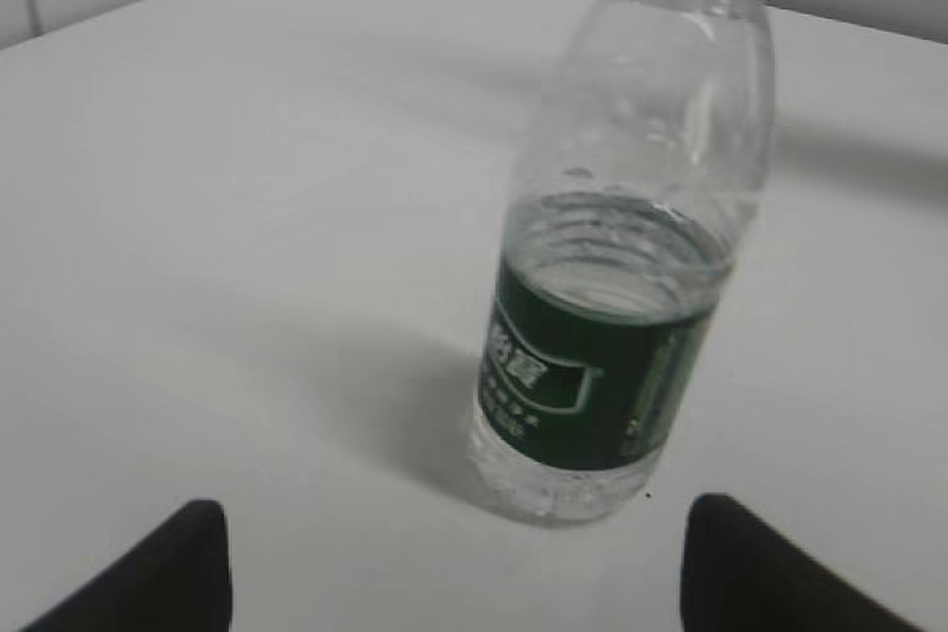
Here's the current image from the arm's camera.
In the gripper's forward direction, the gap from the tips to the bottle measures 6.4 centimetres.
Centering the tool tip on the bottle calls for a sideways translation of 3.3 centimetres to the right.
